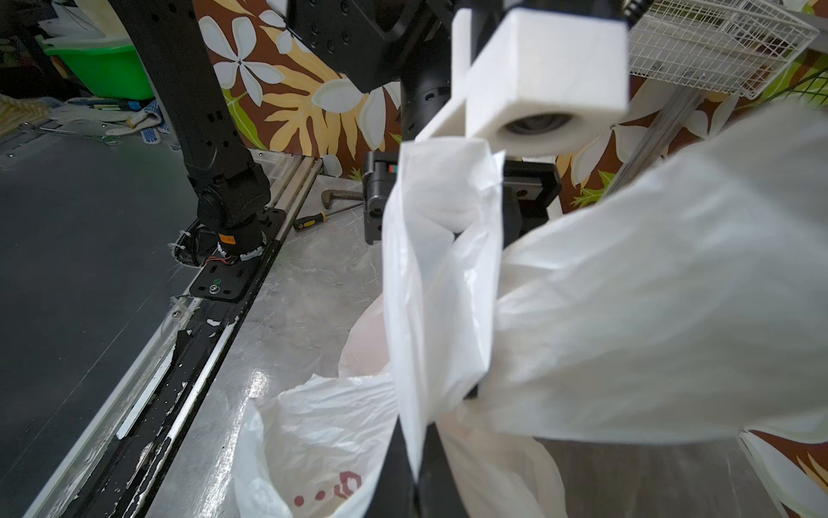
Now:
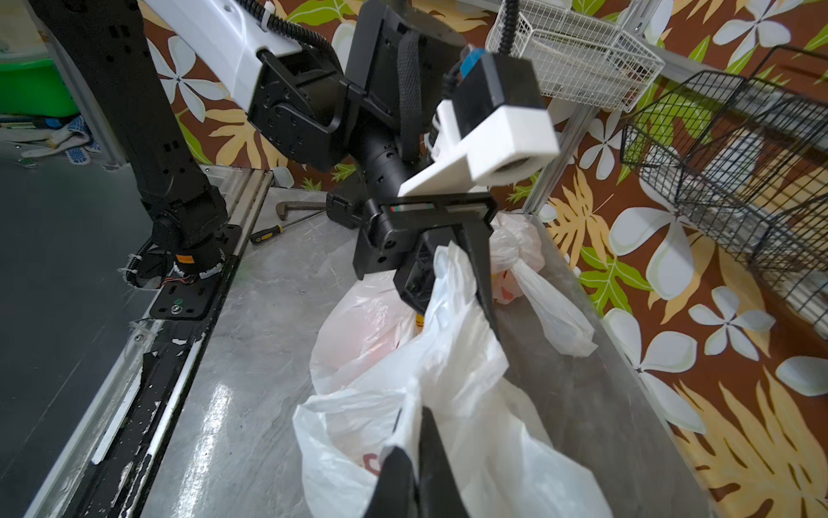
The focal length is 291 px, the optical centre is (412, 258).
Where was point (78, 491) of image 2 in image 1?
[99, 464]
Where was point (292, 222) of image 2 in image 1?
[335, 211]
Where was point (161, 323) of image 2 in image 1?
[198, 301]
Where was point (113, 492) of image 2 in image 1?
[130, 472]
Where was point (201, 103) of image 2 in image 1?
[259, 87]
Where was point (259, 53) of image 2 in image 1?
out of view
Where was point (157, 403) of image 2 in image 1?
[184, 384]
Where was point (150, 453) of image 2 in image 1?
[170, 437]
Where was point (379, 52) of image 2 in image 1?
moved
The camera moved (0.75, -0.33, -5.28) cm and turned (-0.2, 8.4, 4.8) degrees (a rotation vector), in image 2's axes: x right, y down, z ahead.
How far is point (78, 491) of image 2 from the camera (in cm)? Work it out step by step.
Match in image 1: (99, 464)
Lens distortion: small, but non-square pixels can throw off triangulation
Estimated depth ≈ 29.3 cm
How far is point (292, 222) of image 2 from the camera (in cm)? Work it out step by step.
Match in image 1: (335, 211)
Lens distortion: small
With the camera's turn undone = (335, 211) rotated by (0.2, -8.4, -4.8) degrees = (283, 216)
Shift in x = 283 − 292 = -9 px, too small to triangulate
Estimated depth ≈ 61.4 cm
